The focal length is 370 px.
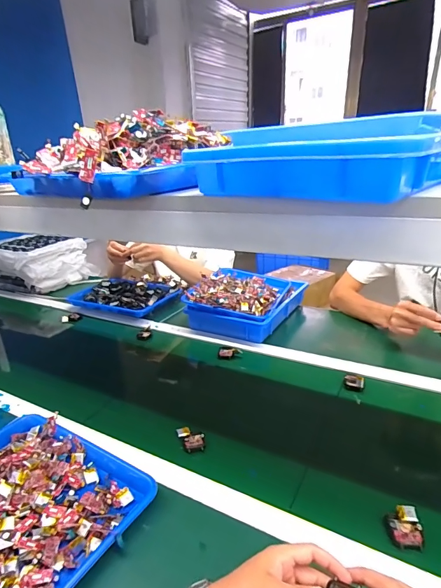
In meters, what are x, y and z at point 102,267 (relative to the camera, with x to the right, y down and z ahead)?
(-0.491, -0.104, 1.527)

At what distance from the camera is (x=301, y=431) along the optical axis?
123.2cm

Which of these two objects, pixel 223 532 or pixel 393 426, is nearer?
pixel 223 532

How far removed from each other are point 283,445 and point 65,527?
92.0 cm

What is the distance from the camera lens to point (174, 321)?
115.8cm

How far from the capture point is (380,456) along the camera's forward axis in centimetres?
102.6

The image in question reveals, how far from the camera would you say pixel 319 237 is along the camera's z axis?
355 millimetres

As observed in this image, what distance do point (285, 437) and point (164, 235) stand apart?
102.2 cm

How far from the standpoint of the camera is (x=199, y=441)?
2.024 ft

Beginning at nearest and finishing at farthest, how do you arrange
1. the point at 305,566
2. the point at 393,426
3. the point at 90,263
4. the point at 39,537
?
the point at 305,566 → the point at 39,537 → the point at 393,426 → the point at 90,263

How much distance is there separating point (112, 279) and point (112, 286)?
7.7cm

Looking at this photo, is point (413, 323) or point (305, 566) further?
point (413, 323)

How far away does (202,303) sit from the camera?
0.97 m

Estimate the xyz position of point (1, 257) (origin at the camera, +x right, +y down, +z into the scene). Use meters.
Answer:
(-0.794, -0.129, 1.322)

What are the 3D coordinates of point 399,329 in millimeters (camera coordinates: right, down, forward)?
(402, 84, 870)

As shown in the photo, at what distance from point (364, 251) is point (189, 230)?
0.590 feet

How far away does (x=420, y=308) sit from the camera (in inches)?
32.76

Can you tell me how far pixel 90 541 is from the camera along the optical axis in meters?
0.44

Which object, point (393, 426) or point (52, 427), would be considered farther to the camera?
point (393, 426)

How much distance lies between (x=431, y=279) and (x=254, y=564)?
894 mm

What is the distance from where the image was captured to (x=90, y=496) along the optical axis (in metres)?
0.49

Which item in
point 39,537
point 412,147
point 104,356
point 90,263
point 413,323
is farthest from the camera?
point 104,356

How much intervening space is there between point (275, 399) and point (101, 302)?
0.67 m
